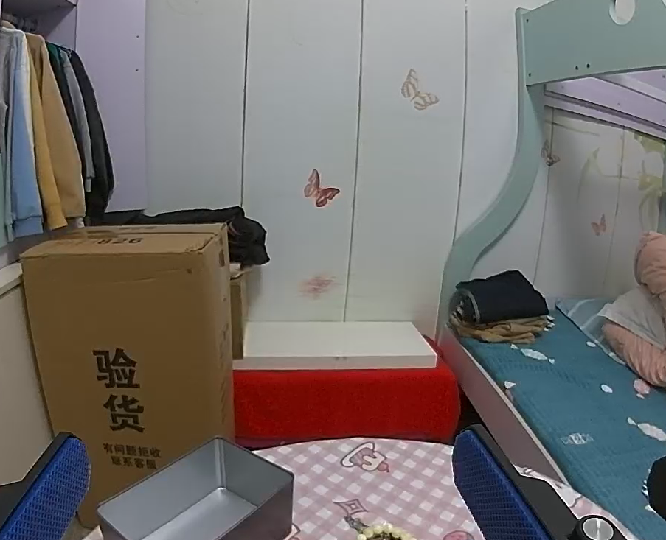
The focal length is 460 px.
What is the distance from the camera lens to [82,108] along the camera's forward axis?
1176 millimetres

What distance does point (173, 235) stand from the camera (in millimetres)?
1017

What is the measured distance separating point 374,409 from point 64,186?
1.150 metres

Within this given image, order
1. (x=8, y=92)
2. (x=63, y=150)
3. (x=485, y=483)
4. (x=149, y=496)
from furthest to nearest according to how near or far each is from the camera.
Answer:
(x=63, y=150) > (x=8, y=92) > (x=149, y=496) > (x=485, y=483)

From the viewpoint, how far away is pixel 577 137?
1.659 m

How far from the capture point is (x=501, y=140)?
64.30 inches

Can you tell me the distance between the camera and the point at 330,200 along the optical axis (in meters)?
1.620

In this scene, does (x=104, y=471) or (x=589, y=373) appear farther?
(x=589, y=373)

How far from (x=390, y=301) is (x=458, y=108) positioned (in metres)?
0.783

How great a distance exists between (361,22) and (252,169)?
0.673 metres

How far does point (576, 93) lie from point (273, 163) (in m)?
1.271

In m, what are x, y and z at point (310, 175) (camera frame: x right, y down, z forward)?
(-0.076, -0.333, 1.588)

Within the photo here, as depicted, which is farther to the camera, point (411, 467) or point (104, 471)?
point (104, 471)

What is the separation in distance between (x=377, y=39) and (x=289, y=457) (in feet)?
4.826

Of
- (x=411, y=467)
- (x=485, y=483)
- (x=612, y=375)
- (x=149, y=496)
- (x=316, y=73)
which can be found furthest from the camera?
(x=316, y=73)

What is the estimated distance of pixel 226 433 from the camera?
1.135 m

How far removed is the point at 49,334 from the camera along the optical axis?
881 mm

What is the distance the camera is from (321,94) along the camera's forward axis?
1519mm

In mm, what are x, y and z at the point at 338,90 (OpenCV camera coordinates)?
(35, -631, 1523)

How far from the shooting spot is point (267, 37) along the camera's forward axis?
1.440 metres

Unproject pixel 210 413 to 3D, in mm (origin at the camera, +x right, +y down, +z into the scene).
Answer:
(-279, 332, 989)

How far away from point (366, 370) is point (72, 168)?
41.95 inches

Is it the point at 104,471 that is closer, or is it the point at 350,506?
the point at 350,506
